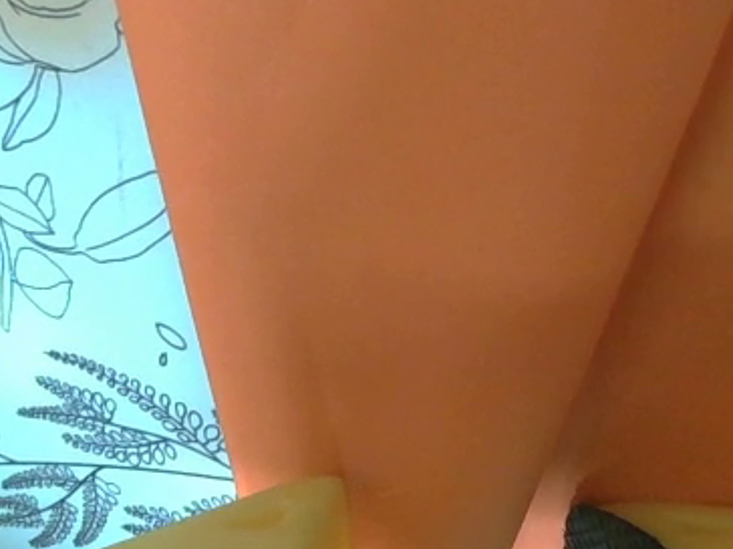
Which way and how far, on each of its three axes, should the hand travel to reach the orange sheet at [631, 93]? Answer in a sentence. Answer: 1.1 centimetres to the right, 5.3 centimetres up and 0.6 centimetres back to get there.
